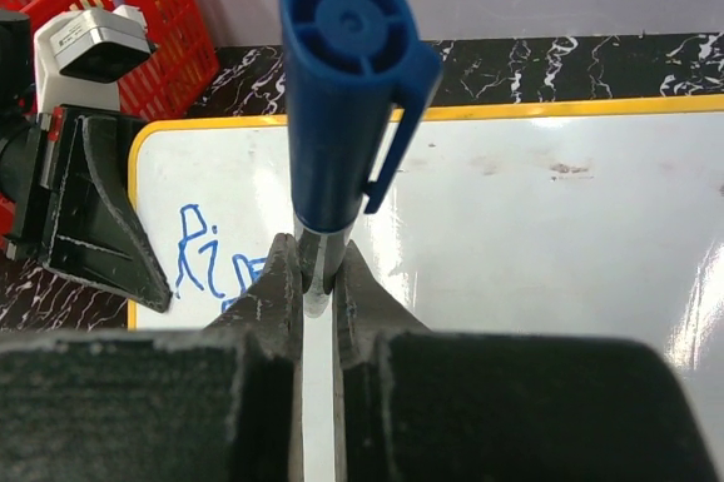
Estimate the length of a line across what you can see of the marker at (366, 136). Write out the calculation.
Real size ≈ 1.6 cm
Edge pixels: (289, 141), (414, 133)
Size in pixels = sqrt((414 - 289)^2 + (141 - 133)^2) = 125 px
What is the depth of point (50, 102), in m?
0.28
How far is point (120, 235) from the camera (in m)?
0.29
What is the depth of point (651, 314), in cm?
17.6
